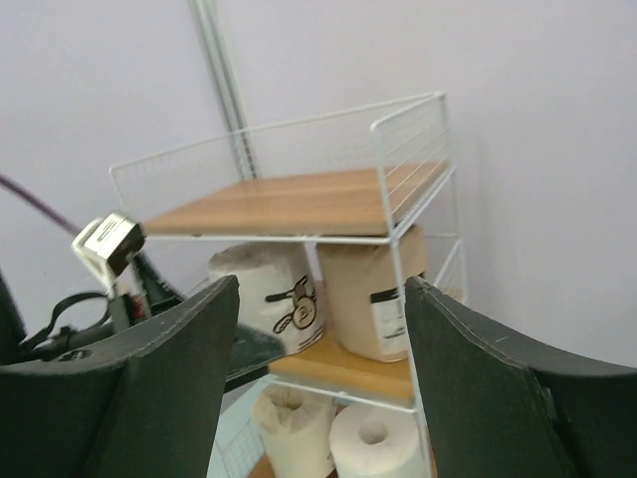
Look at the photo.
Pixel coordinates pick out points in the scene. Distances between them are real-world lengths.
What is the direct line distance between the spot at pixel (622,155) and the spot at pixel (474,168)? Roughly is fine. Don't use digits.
fifteen centimetres
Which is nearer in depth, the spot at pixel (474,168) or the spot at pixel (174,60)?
the spot at pixel (474,168)
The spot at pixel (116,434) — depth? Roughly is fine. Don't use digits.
seven centimetres
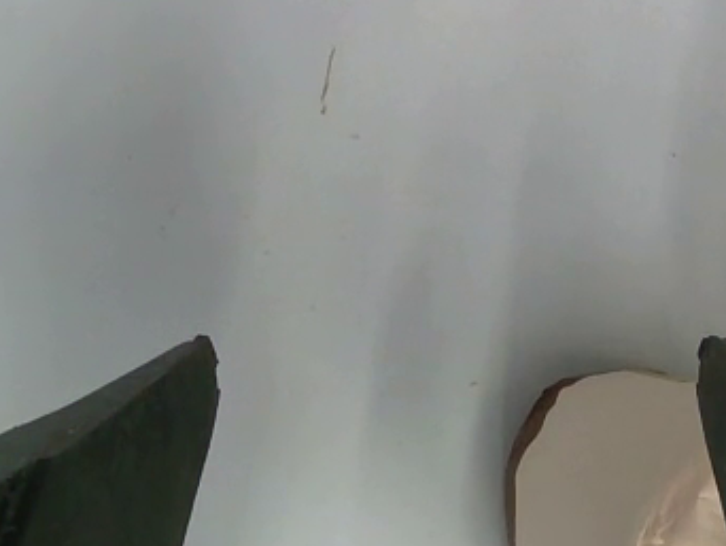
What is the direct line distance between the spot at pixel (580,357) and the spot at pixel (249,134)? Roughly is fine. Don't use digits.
fifteen centimetres
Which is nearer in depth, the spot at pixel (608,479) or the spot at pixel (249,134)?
the spot at pixel (608,479)
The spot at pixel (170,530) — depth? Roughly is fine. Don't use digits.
thirteen centimetres
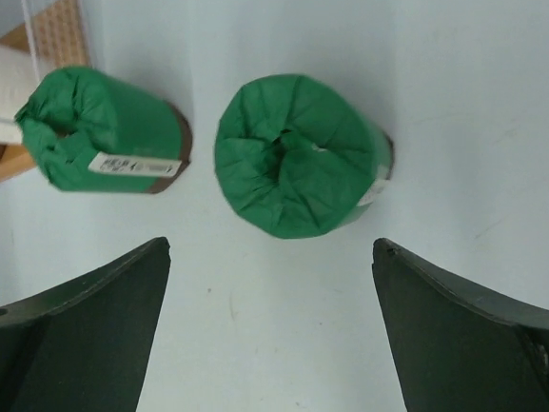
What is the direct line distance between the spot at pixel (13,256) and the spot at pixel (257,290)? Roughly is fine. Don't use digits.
forty centimetres
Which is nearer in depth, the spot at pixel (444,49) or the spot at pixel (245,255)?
the spot at pixel (444,49)
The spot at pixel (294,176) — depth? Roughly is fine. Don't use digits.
twenty-four centimetres
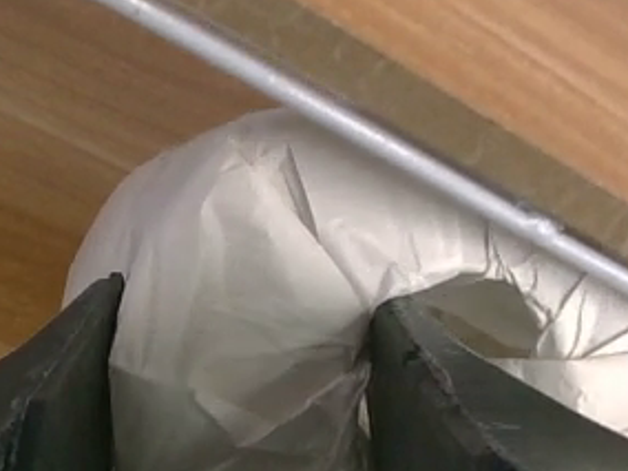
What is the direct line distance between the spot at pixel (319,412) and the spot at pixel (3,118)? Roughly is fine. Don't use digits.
eighteen centimetres
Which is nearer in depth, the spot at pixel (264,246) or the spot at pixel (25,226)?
the spot at pixel (264,246)
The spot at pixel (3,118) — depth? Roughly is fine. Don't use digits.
twenty-seven centimetres
